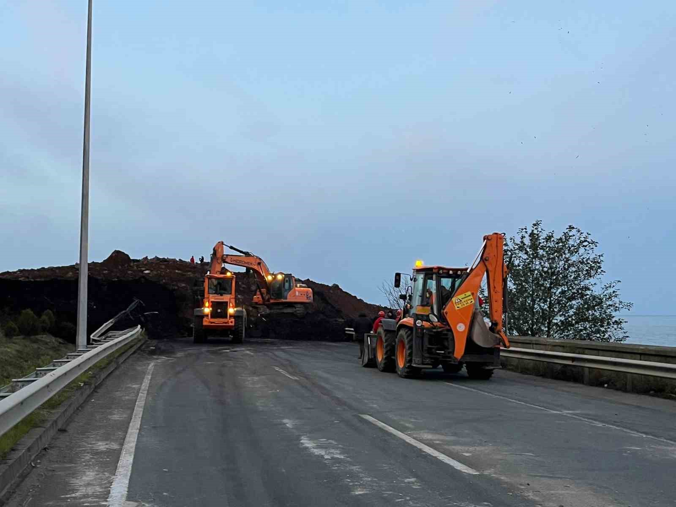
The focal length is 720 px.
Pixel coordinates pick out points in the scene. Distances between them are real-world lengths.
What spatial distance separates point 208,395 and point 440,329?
6.39m

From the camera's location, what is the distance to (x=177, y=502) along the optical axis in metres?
6.36

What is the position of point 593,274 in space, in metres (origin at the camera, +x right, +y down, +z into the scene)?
(10.02, 0.84, 28.09)

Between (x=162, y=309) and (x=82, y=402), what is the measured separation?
35.7 metres

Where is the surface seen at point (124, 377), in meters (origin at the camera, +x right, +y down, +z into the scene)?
(-5.25, 3.05, 17.66)

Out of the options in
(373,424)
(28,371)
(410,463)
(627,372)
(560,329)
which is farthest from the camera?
(560,329)

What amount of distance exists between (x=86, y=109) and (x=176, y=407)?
13002mm

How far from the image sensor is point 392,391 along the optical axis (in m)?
15.1

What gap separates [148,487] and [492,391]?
10.1 metres

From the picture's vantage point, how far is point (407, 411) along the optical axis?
12.1 meters

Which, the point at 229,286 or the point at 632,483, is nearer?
the point at 632,483

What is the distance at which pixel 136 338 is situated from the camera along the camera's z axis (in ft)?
108

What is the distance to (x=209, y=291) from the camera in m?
36.5

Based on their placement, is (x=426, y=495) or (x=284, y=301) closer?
(x=426, y=495)

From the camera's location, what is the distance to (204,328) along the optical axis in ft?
119

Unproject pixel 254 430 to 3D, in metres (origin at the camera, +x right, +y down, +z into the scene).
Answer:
(-1.17, 2.47, 10.01)

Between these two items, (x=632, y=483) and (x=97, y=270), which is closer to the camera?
(x=632, y=483)

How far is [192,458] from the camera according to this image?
8.16 m

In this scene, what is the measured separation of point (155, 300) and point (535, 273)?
27.9 m

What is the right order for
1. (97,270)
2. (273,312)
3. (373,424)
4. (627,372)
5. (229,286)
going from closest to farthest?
(373,424) < (627,372) < (229,286) < (273,312) < (97,270)

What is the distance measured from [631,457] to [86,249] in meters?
16.8

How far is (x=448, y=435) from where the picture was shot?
32.0ft

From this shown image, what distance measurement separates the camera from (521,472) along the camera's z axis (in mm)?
7590
